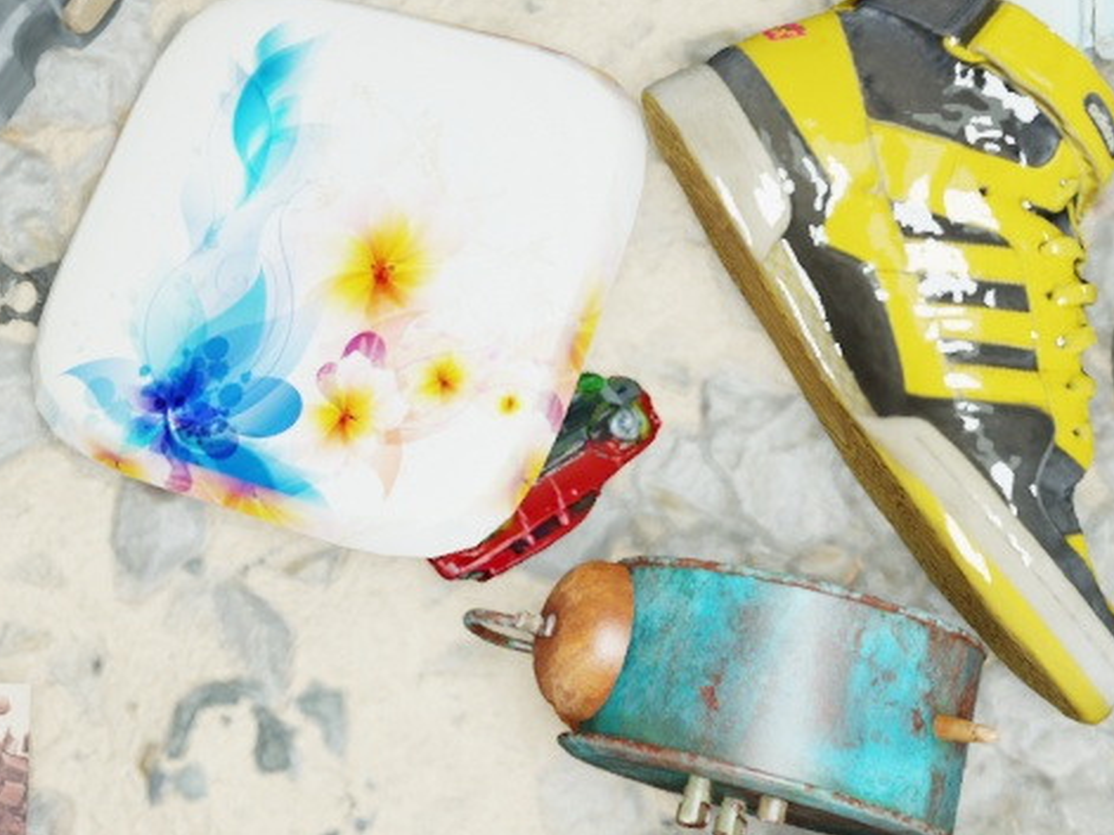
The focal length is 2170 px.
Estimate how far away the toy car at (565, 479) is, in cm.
71.2
